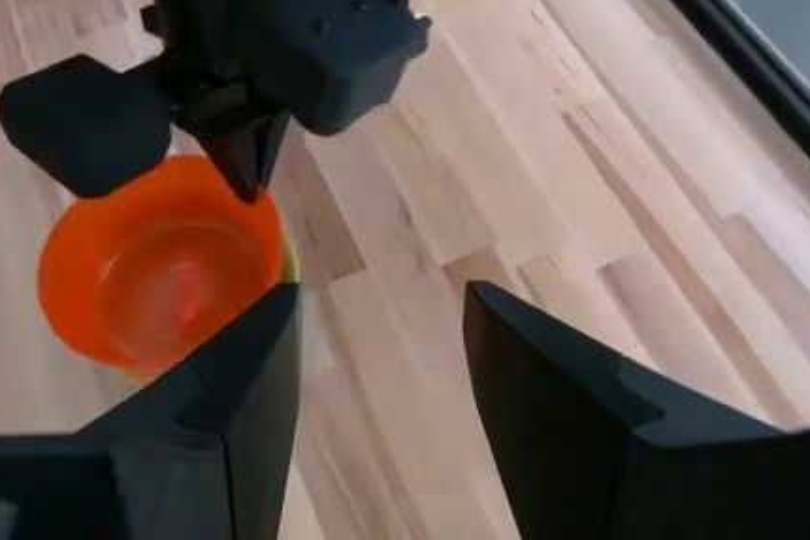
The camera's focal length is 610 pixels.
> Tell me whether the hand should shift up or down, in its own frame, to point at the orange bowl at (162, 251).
down
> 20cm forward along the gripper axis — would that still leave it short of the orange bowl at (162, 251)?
yes
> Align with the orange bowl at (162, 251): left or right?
left
